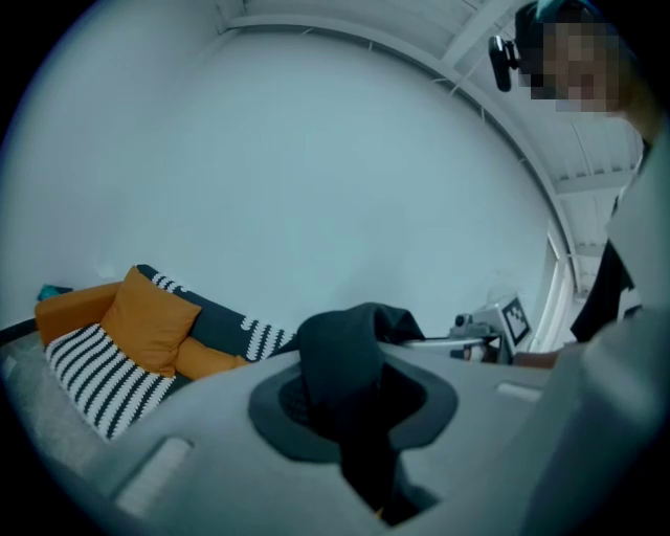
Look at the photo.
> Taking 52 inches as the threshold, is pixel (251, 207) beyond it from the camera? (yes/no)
No.
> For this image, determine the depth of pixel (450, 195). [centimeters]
It's 84.3 centimeters away.
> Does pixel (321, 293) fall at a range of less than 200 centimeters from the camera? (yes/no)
Yes.
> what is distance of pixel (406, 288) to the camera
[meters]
Roughly 0.847 meters.
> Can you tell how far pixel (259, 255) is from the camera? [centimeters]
72.1 centimeters from the camera.
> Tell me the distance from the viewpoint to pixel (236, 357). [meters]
0.604 meters from the camera.
